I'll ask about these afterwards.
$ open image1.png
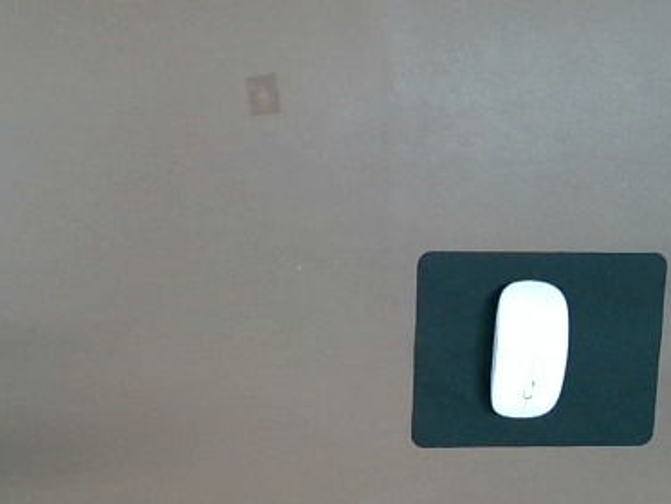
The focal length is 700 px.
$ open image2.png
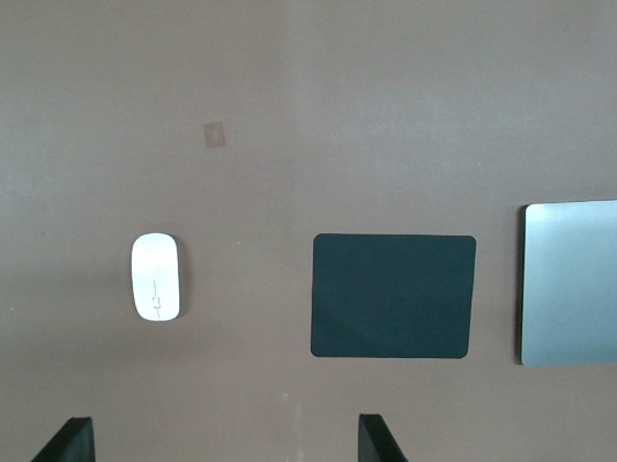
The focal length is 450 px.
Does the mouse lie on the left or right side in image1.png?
right
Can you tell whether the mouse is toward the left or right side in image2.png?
left
